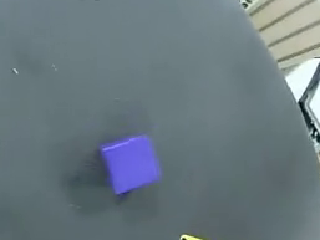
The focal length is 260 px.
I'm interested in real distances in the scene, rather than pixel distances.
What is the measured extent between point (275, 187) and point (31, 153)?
8.24 inches

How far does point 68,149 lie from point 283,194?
19.6cm

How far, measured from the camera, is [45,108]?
0.172 m

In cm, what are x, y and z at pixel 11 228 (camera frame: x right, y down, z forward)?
(-10.6, 8.1, 15.8)

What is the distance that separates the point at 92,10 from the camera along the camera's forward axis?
0.186 metres

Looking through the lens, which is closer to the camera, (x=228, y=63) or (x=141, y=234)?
(x=141, y=234)

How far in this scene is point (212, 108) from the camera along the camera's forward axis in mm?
206

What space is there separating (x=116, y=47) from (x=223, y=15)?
10.2 centimetres

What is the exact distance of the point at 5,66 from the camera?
16.5 cm

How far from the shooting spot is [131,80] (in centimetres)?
19.0

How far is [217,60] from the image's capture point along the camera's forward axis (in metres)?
0.210

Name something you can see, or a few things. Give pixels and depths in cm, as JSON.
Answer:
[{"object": "purple cube", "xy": [129, 166], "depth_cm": 15.5}]

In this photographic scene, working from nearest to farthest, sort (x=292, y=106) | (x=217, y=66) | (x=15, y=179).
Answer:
(x=15, y=179), (x=217, y=66), (x=292, y=106)

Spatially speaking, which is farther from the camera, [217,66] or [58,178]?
[217,66]

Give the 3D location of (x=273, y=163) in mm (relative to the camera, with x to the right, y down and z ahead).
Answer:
(105, 35, 220)

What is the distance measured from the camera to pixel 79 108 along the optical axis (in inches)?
7.01

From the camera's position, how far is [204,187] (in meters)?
0.200

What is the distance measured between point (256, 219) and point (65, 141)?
6.91 inches
